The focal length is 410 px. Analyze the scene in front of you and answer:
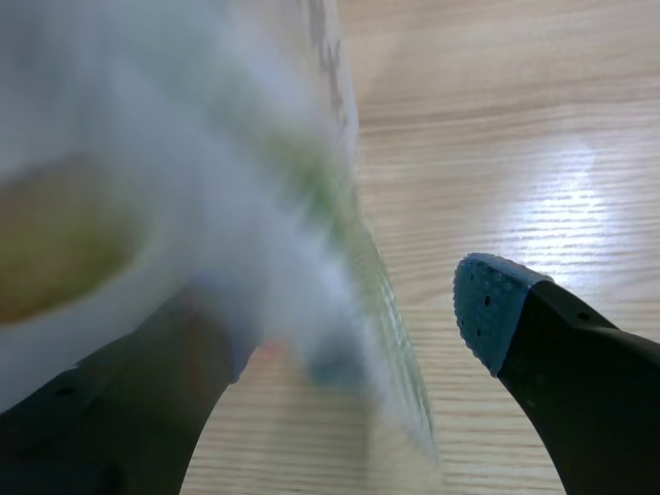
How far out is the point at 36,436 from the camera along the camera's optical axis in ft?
0.20

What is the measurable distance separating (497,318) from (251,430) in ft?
0.37

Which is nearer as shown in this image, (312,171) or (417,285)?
(417,285)

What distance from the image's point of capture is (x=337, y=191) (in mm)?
213

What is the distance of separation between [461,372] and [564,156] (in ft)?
0.38

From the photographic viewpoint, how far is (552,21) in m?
0.23

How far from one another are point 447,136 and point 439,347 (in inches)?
4.26

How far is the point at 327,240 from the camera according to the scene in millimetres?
205

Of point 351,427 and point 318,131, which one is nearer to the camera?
point 351,427

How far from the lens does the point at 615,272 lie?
16.7 centimetres

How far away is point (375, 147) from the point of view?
213 millimetres

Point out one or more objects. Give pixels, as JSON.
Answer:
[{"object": "blurred white card", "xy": [206, 156]}]

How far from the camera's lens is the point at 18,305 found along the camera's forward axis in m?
0.20

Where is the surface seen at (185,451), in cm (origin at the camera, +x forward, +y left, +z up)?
(9.6, 3.5, -4.7)

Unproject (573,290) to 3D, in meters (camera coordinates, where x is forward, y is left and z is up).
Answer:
(0.167, -0.100, -0.014)

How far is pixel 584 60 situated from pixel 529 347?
18.9cm

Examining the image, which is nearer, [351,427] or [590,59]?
[351,427]

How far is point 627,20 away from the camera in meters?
0.22
